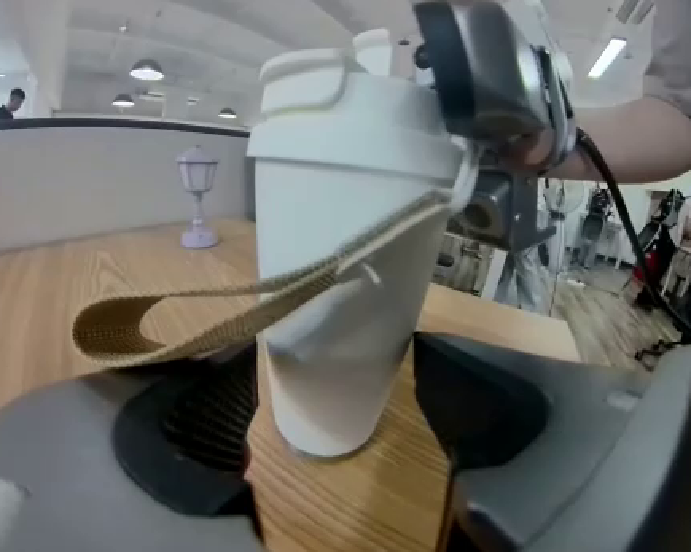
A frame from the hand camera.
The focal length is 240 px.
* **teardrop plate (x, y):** not in this picture
